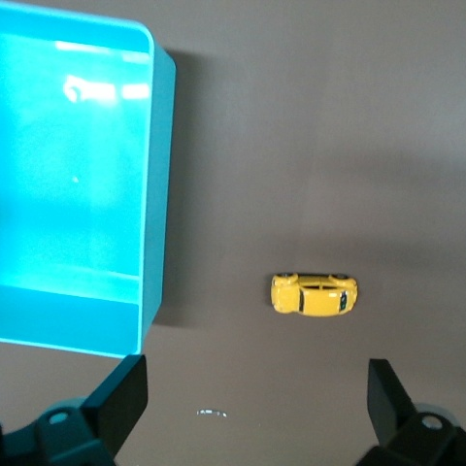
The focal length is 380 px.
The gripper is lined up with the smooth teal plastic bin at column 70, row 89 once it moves 224 millimeters to the left and 203 millimeters up.
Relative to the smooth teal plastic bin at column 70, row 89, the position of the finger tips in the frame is lower.
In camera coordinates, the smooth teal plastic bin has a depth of 412 millimeters.
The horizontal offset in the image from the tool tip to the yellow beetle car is 45 millimeters to the right.
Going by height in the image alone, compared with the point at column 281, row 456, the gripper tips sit higher.
